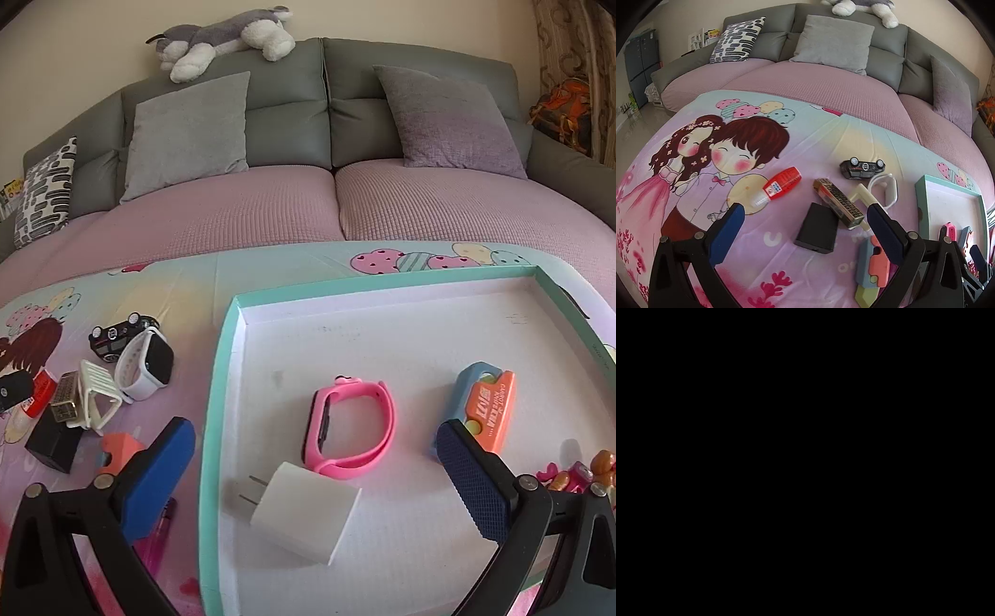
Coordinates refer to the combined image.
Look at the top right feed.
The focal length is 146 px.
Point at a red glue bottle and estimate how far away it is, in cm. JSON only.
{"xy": [781, 185], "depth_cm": 18.3}
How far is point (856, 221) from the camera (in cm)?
13.9
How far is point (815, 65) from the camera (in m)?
0.593
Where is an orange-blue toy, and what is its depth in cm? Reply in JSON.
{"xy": [873, 263], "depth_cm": 12.6}
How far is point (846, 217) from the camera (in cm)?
14.2
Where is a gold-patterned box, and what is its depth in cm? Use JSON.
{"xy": [839, 203], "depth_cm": 15.4}
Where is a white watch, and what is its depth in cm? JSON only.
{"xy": [888, 189], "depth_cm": 19.2}
